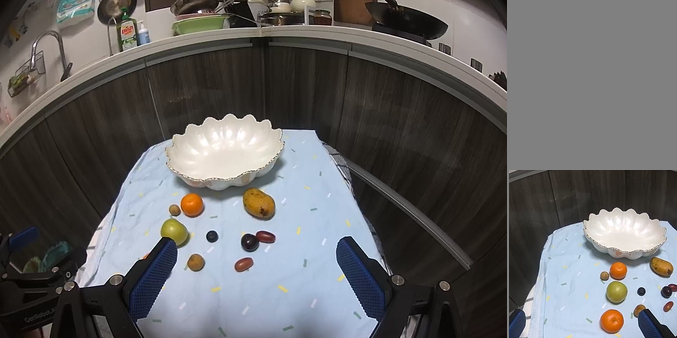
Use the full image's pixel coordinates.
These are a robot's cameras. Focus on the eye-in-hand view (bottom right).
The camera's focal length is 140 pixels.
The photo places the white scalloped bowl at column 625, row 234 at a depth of 20.0 inches.
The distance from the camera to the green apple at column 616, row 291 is 10.9 inches.
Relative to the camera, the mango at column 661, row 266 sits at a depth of 13.4 inches.
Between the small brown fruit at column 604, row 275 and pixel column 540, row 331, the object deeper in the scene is the small brown fruit at column 604, row 275.
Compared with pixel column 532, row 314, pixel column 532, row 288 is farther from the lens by 2.6 inches.
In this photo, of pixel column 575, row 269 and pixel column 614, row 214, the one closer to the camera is pixel column 575, row 269.
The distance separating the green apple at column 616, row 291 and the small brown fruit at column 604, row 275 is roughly 2.9 inches.
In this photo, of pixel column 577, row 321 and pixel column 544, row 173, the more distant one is pixel column 544, row 173.
